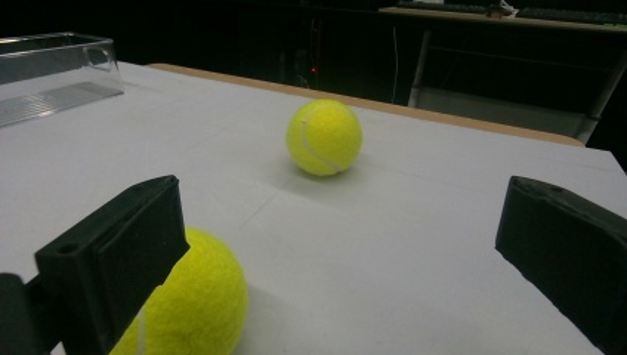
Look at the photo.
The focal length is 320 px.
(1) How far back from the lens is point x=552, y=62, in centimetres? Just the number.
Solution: 125.1
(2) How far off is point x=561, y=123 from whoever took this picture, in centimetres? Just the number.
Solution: 132.7
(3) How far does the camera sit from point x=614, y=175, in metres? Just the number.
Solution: 0.317
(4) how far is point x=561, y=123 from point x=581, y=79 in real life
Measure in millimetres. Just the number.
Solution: 180
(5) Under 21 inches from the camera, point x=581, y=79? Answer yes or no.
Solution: no
